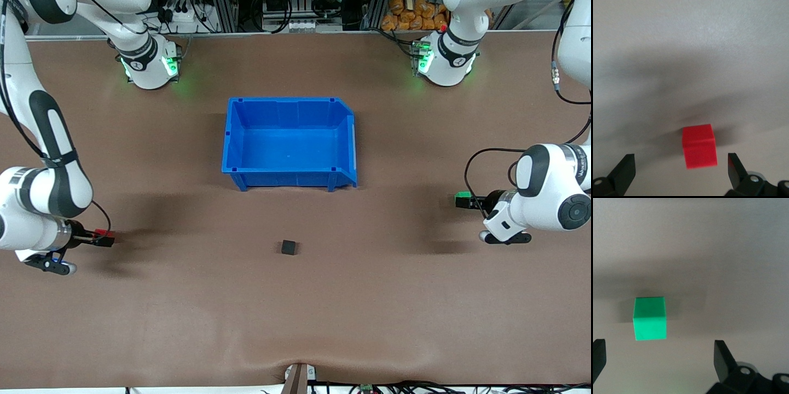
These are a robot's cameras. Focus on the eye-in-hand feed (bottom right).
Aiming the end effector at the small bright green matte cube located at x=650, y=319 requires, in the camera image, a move up.
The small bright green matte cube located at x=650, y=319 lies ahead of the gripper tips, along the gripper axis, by 0.6 in.
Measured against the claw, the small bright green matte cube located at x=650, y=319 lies left.
